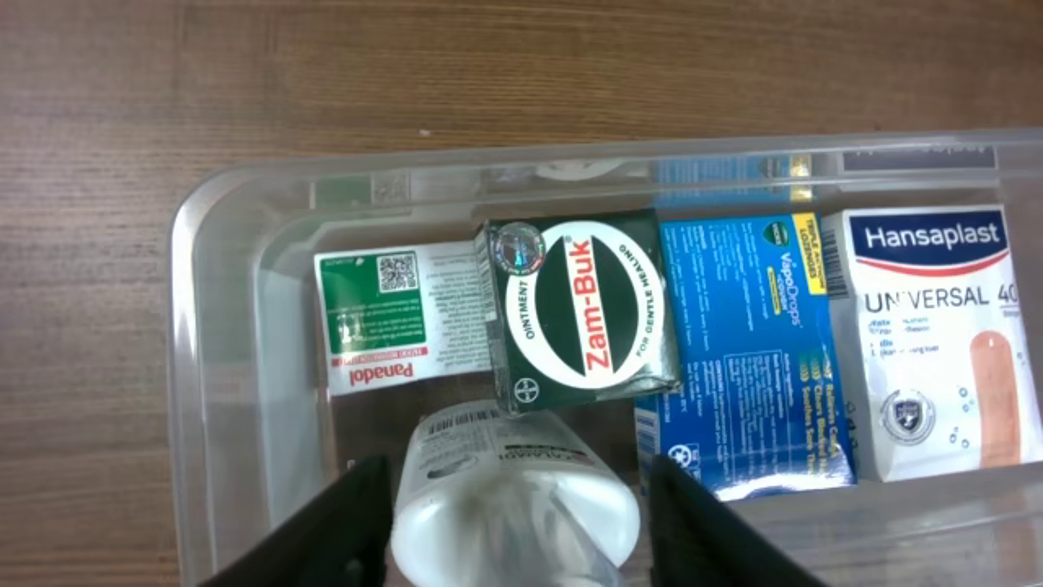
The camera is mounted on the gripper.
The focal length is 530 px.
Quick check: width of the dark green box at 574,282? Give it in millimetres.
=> 63 mm
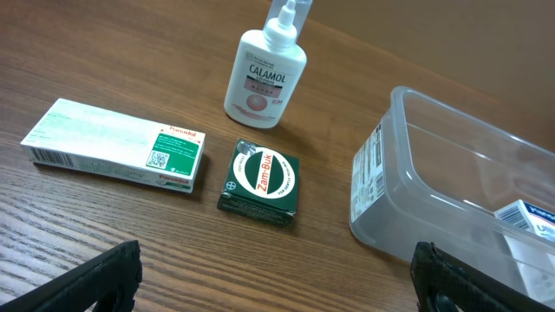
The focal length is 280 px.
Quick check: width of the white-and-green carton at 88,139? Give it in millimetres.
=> 51 mm
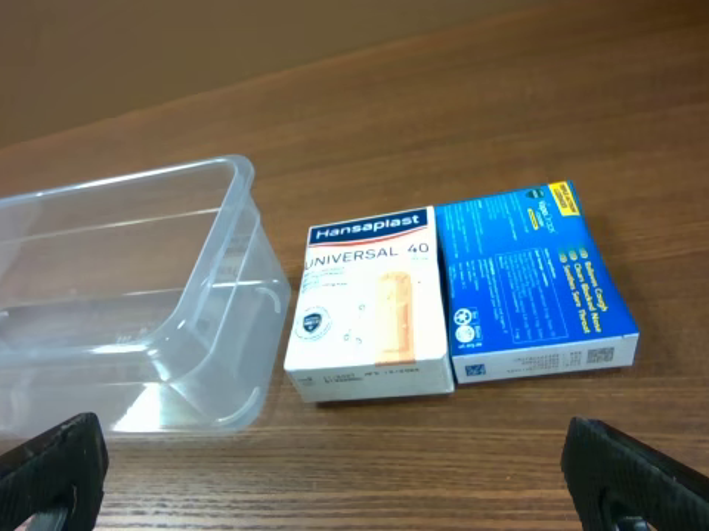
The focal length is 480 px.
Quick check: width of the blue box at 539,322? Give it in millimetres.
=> 76 mm
